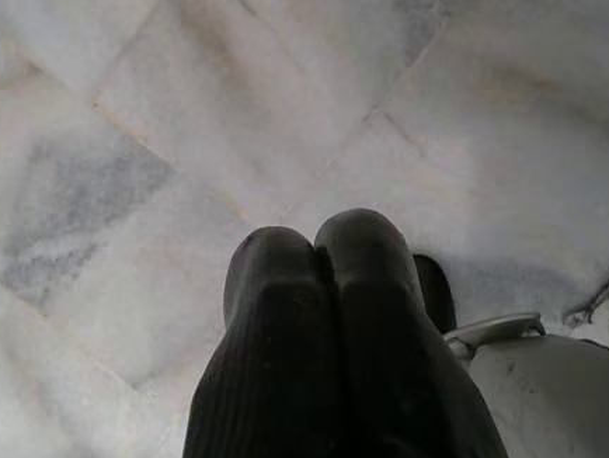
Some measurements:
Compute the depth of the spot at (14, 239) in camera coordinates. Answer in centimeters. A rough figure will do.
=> 68 cm
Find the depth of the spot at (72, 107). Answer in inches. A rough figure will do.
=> 26 in
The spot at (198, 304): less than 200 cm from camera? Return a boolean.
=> true
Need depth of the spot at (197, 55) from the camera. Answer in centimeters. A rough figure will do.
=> 65 cm
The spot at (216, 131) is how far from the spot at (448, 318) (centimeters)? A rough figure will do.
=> 33 cm
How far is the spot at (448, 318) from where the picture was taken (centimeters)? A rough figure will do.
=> 63 cm
